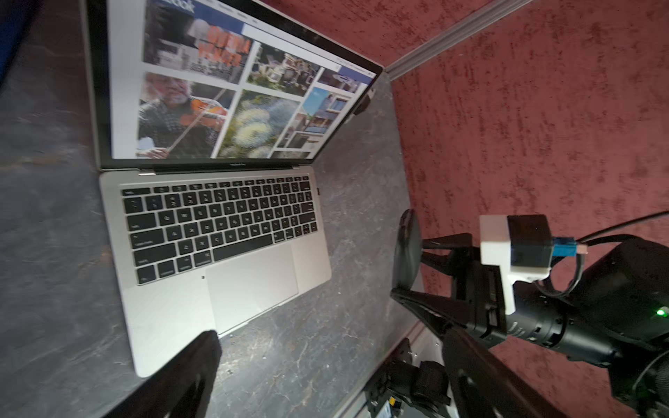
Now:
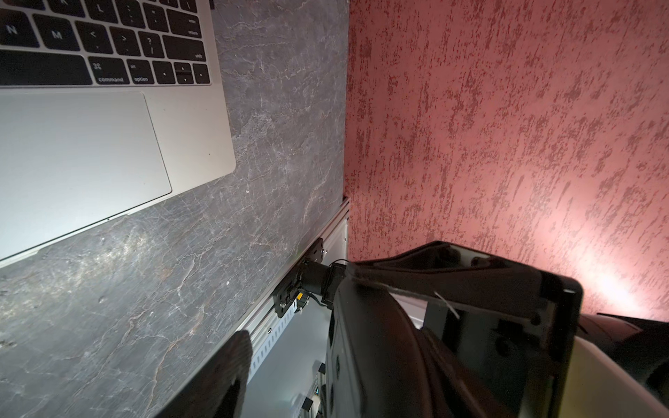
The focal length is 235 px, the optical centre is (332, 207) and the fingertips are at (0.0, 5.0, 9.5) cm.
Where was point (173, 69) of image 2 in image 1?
[301, 228]
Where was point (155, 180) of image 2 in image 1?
[291, 286]
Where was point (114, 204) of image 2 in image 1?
[274, 299]
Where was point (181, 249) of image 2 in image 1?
[300, 332]
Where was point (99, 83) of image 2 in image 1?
[275, 242]
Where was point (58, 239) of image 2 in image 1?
[252, 318]
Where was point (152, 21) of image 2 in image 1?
[295, 210]
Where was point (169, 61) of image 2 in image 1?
[300, 225]
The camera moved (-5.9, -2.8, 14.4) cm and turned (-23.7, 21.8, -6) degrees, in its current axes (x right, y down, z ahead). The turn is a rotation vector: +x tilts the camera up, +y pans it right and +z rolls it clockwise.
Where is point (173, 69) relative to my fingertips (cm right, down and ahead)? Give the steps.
In image 1: (301, 228)
Lens distortion: small, but non-square pixels can throw off triangulation
Depth ≈ 21.3 cm
Right of the camera ≈ -14.4 cm
Down from the camera ≈ -11.7 cm
From the fingertips = (right, down, depth) - fingertips = (-14.4, -11.7, 21.3) - (0.0, 5.0, 9.5) = (-14.4, -16.7, 11.8) cm
Is that point where the fingertips would close? no
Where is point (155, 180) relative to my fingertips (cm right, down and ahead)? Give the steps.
In image 1: (291, 286)
Lens distortion: small
Corrected for the turn = (291, 286) rotated by (23.7, -21.8, 6) degrees = (187, 179)
Shift in x = 187 - 155 = 32 px
Pixels from centre = 187 - 332 = -145 px
Depth = (focal length × move right - pixels from centre × move ahead) / shift = (235 × (-5.9) - (-145) × 14.4) / 32 = (-1386.5 - (-2088)) / 32 = 701.5 / 32 = 21.9 cm
Right of the camera ≈ -16.5 cm
Down from the camera ≈ -2.3 cm
From the fingertips = (right, down, depth) - fingertips = (-16.5, -2.3, 21.9) - (0.0, 5.0, 9.5) = (-16.5, -7.3, 12.4) cm
Is that point where the fingertips would close? no
